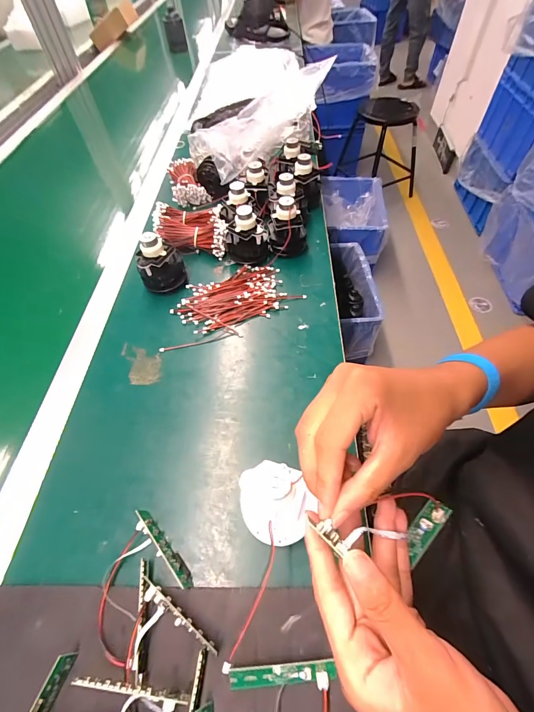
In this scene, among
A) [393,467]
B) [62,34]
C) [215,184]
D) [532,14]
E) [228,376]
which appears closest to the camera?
[393,467]

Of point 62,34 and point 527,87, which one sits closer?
point 62,34

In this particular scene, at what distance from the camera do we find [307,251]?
54.5 cm

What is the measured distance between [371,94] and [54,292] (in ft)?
6.799

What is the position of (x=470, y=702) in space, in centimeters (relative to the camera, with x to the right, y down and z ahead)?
(9.3, 15.9, 14.8)

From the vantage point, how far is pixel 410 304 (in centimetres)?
156.1

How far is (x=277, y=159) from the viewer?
62.7 centimetres

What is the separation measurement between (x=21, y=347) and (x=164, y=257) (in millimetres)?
1654

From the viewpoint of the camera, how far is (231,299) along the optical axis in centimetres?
47.7

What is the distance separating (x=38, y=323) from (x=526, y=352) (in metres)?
2.015

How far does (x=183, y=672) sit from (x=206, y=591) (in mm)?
53

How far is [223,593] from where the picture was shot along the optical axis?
0.939 ft

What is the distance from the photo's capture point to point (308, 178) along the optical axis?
581mm

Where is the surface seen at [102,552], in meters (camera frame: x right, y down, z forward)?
(-0.157, 0.189, 0.309)

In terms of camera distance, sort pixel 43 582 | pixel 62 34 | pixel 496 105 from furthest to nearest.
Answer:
1. pixel 496 105
2. pixel 62 34
3. pixel 43 582

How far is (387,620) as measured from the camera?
0.167 metres

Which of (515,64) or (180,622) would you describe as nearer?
(180,622)

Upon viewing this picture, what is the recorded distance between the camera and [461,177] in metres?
1.778

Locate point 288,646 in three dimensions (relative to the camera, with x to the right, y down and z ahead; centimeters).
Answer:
(1.7, 23.5, 26.1)

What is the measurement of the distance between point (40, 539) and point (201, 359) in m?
0.250

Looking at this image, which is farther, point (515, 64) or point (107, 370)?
point (515, 64)

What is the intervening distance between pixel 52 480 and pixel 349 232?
1338 millimetres

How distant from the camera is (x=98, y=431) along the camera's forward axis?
37.2cm
